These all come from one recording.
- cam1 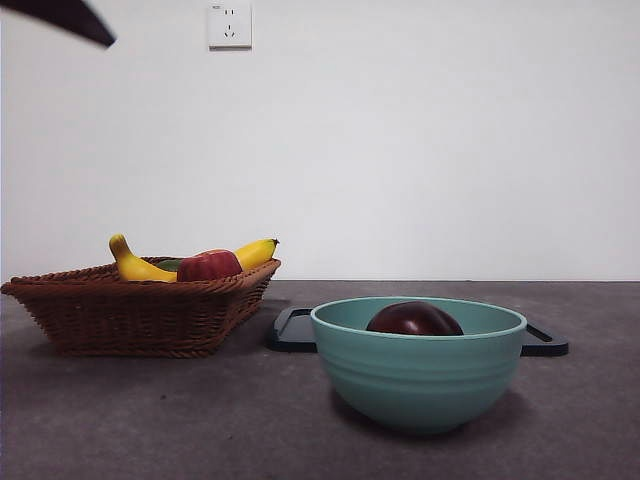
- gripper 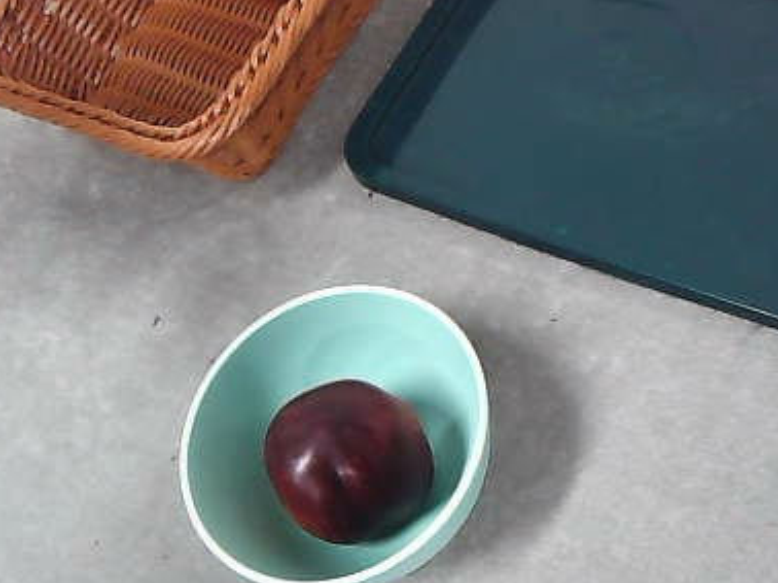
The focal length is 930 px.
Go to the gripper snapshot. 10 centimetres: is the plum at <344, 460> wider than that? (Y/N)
N

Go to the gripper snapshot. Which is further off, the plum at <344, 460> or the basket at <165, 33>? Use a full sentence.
Comparing how far the plum at <344, 460> and the basket at <165, 33> are from the camera, the farther is the basket.

